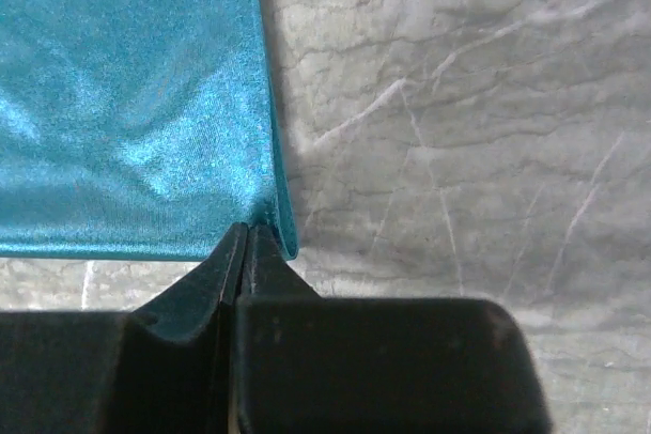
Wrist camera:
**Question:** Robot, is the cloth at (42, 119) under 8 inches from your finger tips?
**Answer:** Yep

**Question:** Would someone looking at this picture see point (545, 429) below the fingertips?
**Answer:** Yep

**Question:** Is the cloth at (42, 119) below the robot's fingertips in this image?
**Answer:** Nope

